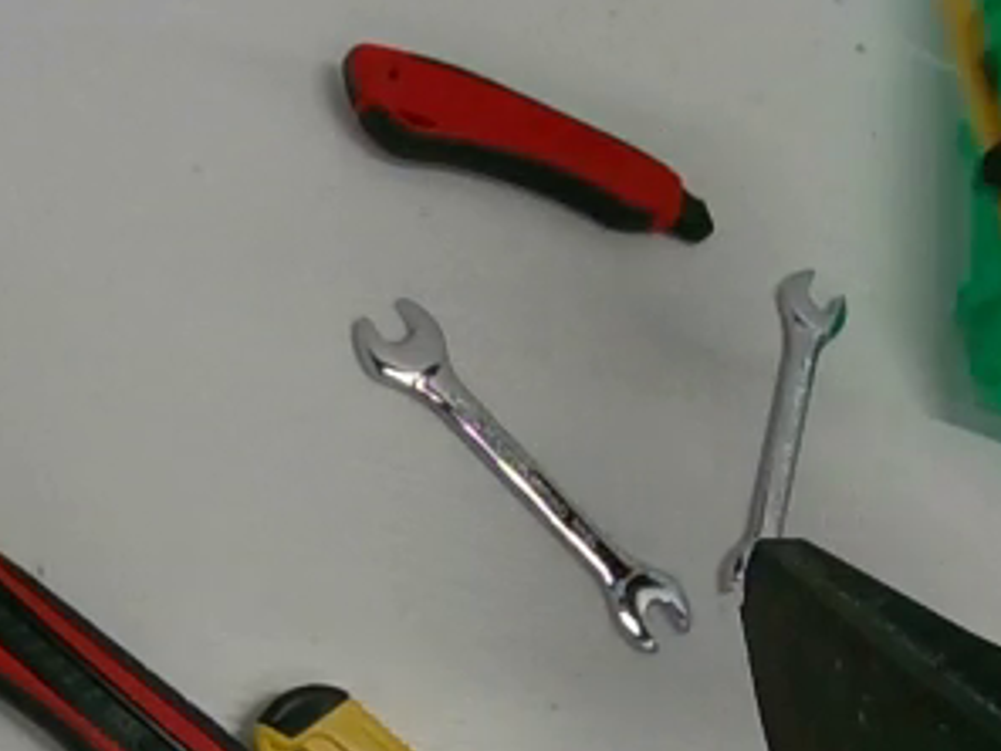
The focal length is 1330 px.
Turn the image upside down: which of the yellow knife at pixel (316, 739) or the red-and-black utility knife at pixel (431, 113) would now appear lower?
The red-and-black utility knife.

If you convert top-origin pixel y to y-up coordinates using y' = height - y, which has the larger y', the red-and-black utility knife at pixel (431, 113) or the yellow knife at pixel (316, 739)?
The red-and-black utility knife.

